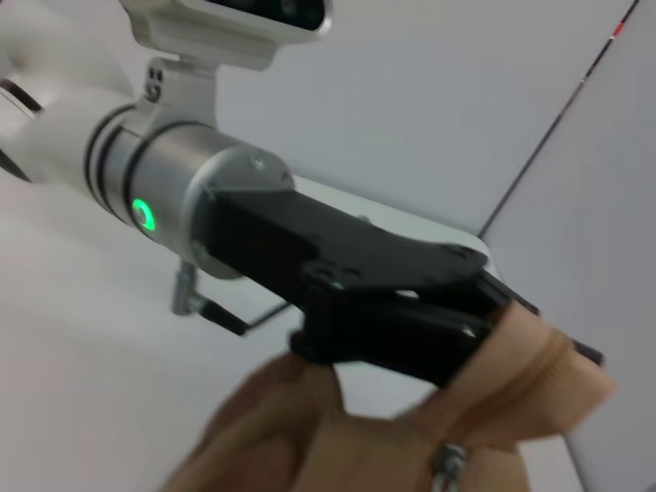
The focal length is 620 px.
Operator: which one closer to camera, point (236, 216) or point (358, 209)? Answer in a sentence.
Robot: The nearer one is point (236, 216).
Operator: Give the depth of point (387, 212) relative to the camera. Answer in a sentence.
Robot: Its depth is about 781 millimeters.
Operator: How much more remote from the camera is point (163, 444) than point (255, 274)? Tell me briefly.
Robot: Around 212 millimeters deeper.
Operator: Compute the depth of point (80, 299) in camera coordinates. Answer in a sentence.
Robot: It's 488 millimeters away.
